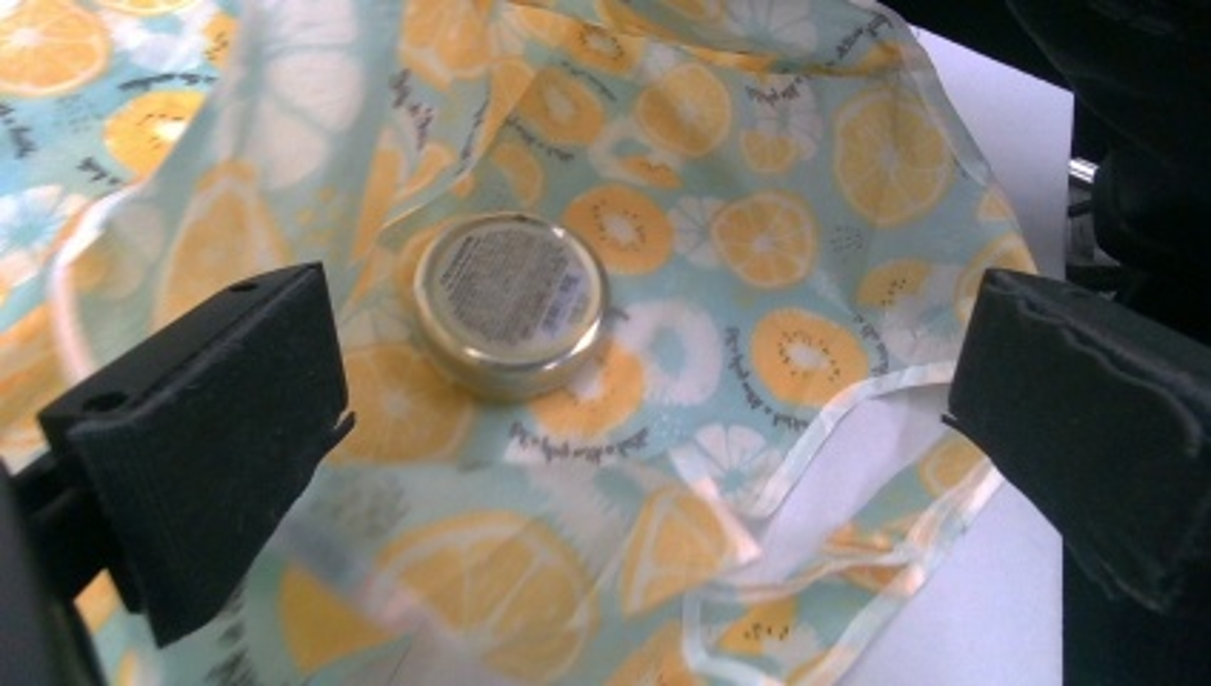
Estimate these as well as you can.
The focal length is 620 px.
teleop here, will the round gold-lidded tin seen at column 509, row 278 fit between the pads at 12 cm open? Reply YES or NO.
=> YES.
